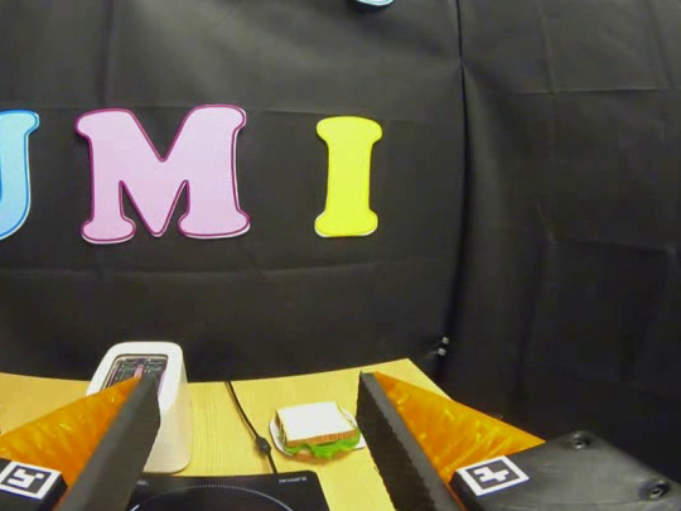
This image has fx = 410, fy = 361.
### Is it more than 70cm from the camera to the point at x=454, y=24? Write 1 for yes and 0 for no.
1

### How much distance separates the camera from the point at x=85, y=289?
75.5cm

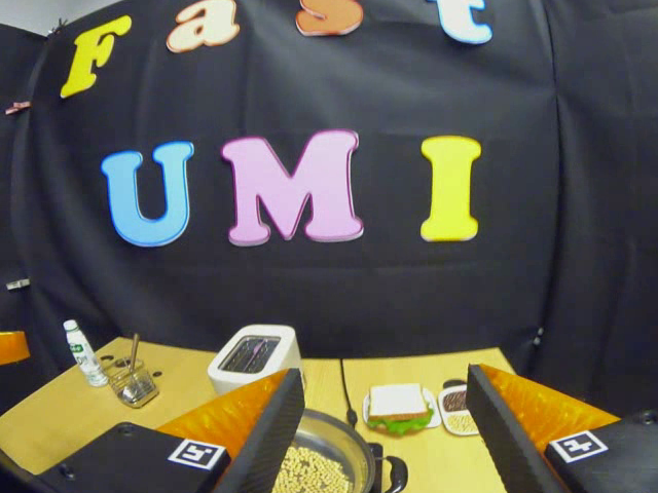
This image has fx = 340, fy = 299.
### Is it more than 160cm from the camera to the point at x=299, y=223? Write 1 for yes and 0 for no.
0

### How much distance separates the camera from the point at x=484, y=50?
75.3cm

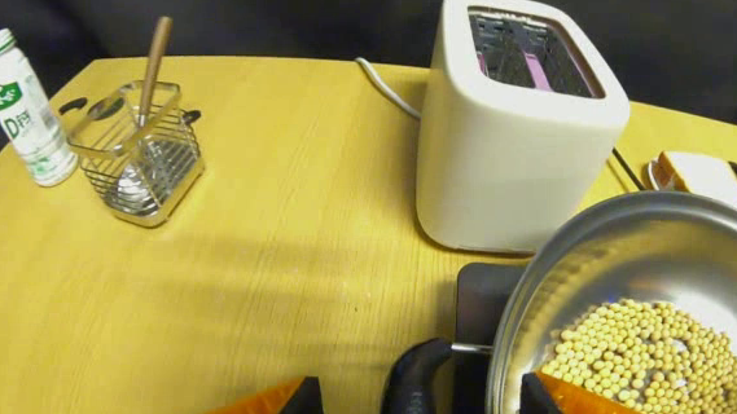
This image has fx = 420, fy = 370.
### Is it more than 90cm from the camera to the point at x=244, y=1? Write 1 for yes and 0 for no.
0

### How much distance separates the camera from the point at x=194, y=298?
25.2cm

